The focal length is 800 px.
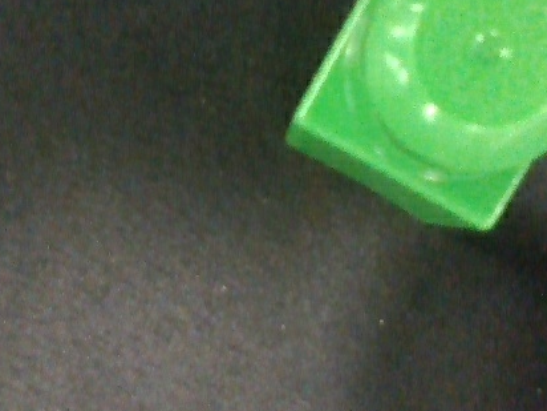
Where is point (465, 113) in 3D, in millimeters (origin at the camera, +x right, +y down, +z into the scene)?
(21, -10, 90)

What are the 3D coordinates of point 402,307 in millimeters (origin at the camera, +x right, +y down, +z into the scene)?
(23, 19, 148)

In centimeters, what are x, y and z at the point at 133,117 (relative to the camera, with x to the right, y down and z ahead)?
(-2.6, -1.6, 14.6)

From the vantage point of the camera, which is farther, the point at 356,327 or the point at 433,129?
the point at 356,327

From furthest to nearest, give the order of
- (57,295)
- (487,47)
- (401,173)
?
(57,295), (401,173), (487,47)

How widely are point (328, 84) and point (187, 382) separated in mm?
66

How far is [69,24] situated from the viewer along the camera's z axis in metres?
0.146

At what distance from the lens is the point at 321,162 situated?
5.78 inches

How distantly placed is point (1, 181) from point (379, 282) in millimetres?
71

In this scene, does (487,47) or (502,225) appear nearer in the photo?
(487,47)

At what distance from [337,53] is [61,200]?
0.063 m

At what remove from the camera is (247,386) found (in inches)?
5.80

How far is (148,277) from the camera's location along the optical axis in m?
0.147

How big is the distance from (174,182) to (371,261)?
0.126 feet

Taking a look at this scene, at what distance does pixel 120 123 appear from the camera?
0.480 ft

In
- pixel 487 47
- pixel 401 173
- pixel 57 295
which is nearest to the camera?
pixel 487 47

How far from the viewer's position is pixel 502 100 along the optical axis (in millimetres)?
90

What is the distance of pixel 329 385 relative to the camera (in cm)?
14.8

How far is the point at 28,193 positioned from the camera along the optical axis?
146mm

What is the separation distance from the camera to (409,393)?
148 millimetres

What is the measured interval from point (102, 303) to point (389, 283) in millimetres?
52

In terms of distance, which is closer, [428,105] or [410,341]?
[428,105]

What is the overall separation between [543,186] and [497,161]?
0.060m
